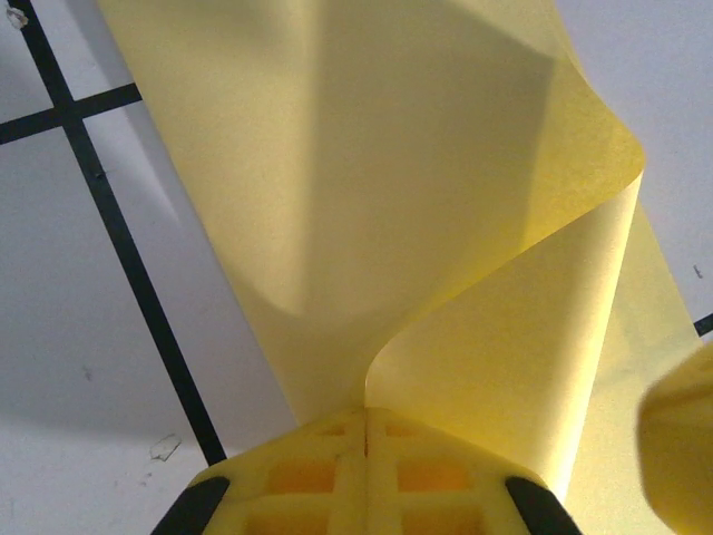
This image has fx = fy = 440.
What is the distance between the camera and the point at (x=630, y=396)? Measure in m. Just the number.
0.107
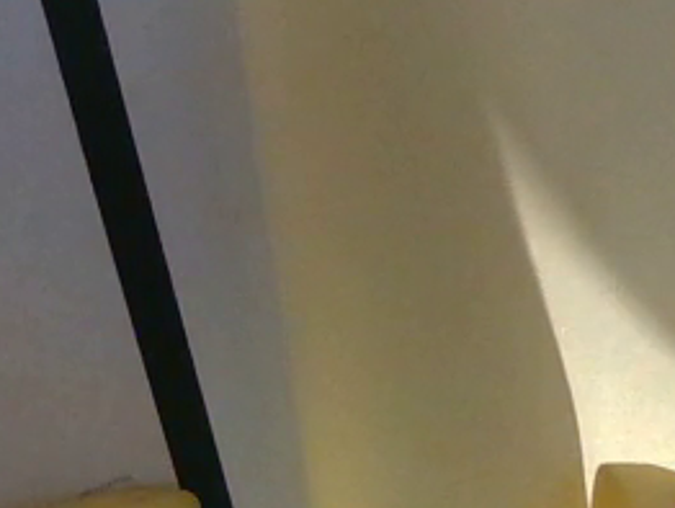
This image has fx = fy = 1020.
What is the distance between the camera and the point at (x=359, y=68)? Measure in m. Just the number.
0.082
